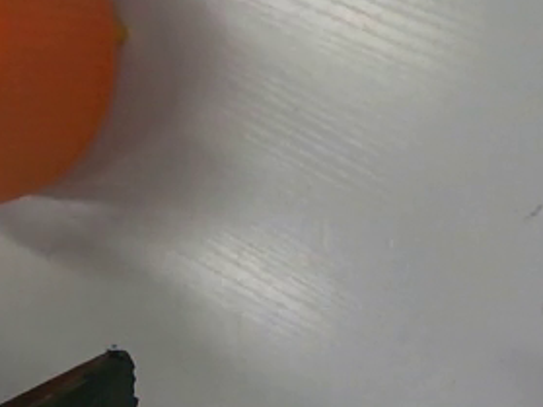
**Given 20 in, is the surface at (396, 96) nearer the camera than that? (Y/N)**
Y.

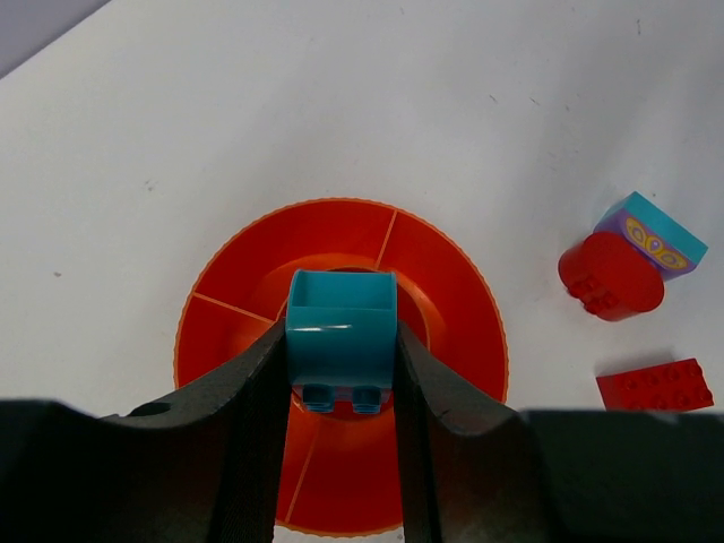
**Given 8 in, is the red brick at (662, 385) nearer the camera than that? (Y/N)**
N.

